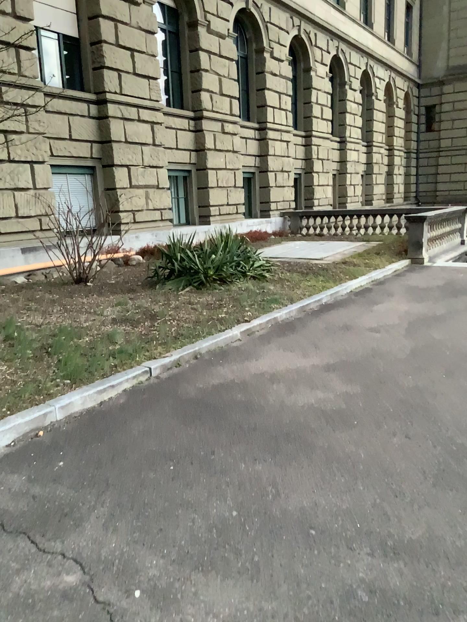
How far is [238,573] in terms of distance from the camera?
2.17 m

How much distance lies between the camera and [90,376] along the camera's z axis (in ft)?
14.1

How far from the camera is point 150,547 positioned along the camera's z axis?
91.6 inches

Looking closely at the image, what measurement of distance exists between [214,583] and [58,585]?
0.63 m

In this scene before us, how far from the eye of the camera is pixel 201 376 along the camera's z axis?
4457 mm

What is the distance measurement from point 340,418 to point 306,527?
1.26 meters

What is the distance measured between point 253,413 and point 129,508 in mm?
1315

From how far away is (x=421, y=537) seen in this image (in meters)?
2.38

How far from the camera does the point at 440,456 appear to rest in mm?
3080

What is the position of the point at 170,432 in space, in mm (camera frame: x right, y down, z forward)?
(-413, 853, 3439)

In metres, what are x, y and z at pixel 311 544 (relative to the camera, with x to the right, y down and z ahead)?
(0.36, 1.09, 2.34)

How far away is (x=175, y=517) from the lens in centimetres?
254

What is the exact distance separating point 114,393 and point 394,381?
2267mm

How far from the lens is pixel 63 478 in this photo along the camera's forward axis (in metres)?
2.89

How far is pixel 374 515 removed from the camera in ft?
8.32

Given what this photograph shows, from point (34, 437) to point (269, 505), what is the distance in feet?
5.55

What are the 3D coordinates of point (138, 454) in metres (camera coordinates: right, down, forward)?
(-0.57, 0.92, 3.15)
